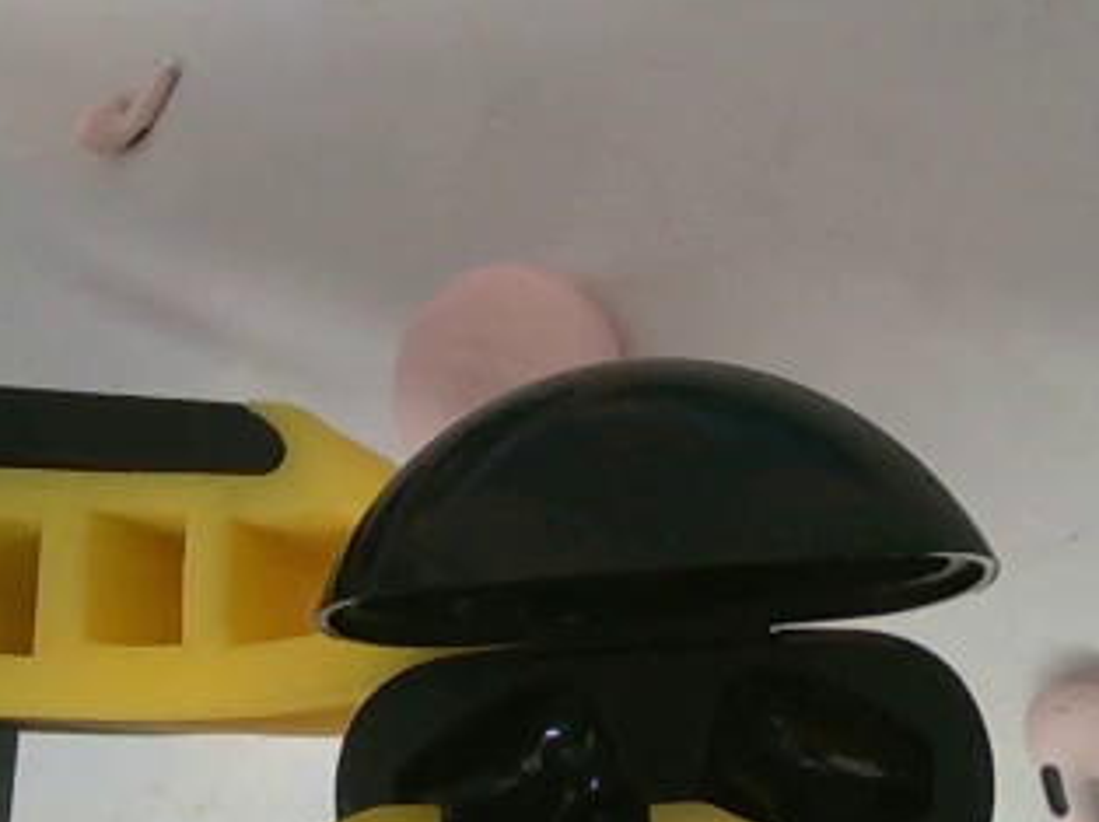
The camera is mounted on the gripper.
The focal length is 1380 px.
1. What does the lid at (628, 498) measure across? Report lengths in centimetres.
2.0 centimetres
2. please estimate depth for the pink round disc at (512, 323)
Report lengths in centimetres.
26.4 centimetres
